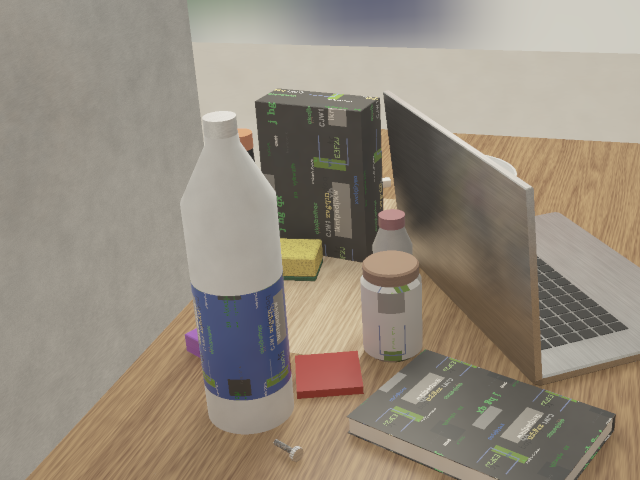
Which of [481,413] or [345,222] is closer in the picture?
[481,413]

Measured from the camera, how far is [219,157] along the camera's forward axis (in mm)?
814

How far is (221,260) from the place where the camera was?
830 mm

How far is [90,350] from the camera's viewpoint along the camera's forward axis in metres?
1.540

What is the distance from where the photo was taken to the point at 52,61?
137.1 cm

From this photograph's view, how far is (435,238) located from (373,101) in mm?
193

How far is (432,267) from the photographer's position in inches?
45.49

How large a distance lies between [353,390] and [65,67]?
73.8 cm

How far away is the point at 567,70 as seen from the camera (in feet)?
16.579

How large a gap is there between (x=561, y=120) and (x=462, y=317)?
343.1 cm

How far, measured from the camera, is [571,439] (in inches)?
33.23

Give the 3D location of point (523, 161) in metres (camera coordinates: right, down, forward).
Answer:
(0.333, -0.129, 1.523)

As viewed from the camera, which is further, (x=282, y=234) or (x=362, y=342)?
(x=282, y=234)

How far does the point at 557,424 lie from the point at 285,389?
26.1 cm

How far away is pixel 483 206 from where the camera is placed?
0.953m

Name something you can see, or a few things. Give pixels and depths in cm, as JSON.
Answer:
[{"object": "jar", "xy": [391, 306], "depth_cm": 97.3}, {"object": "laptop", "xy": [497, 256], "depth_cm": 95.4}]

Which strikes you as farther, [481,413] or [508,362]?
[508,362]

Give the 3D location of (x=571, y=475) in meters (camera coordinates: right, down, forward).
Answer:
(0.221, 0.207, 0.816)
